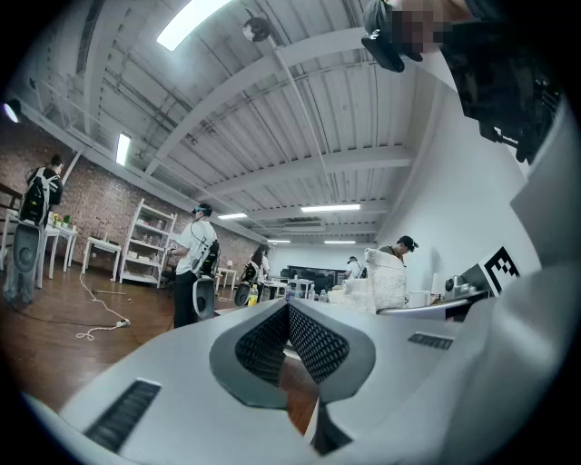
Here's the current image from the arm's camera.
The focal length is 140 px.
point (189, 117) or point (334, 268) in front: Point (189, 117)
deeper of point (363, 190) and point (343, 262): Point (343, 262)
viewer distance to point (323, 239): 16.9 ft
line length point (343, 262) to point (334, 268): 1.3 ft
